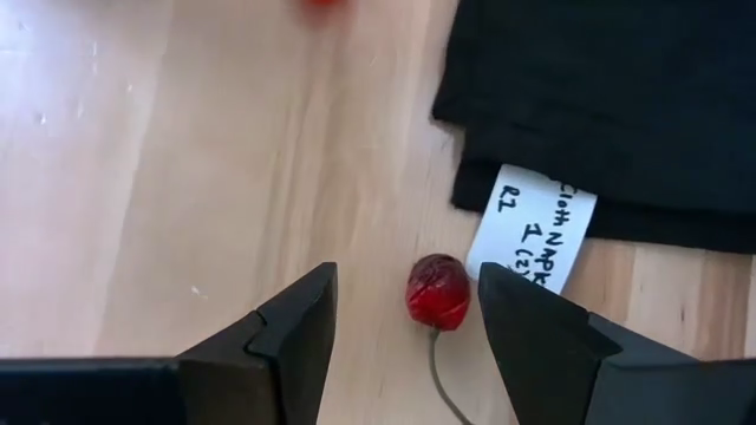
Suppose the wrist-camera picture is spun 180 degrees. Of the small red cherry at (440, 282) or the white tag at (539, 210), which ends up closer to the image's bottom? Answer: the white tag
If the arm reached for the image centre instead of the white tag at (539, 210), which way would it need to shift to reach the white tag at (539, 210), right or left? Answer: right
